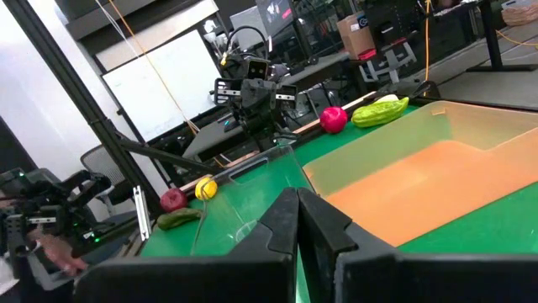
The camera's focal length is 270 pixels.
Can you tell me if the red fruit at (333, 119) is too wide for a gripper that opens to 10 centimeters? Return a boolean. False
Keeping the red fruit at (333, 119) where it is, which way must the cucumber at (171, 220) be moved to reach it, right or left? Right
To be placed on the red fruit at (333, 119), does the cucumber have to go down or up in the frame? Up
